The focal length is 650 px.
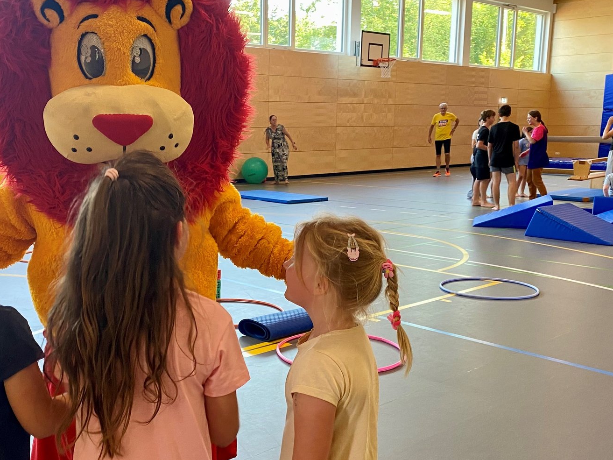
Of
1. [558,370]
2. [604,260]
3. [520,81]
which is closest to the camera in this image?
[558,370]

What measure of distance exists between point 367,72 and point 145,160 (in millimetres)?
16043

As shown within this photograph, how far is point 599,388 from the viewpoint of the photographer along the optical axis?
3529 mm

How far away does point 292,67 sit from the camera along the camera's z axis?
1493cm

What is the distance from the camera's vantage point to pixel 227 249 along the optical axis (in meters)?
2.26

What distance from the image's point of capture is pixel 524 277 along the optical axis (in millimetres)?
6019

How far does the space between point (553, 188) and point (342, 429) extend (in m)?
13.8

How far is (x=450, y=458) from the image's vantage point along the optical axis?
2721 mm

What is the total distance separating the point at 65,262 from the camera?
1.26 m

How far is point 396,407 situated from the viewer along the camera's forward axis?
318cm

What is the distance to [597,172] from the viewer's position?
50.3 ft

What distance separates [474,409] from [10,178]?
7.72ft

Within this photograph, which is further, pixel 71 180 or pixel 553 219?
pixel 553 219

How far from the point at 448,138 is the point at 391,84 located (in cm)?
209

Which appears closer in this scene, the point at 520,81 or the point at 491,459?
the point at 491,459

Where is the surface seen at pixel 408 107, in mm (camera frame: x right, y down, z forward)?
(2777, -3374, 18179)

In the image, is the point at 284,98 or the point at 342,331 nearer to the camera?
the point at 342,331

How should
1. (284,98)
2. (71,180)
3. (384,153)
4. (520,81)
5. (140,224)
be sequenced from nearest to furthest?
(140,224) → (71,180) → (284,98) → (384,153) → (520,81)

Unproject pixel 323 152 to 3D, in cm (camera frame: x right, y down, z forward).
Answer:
(41, -193, 1620)

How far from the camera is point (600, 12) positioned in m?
21.2

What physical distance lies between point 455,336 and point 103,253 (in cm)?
343

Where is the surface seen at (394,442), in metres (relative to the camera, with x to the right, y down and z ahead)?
(0.37, 0.90, 2.83)

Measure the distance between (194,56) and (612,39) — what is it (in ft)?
71.9
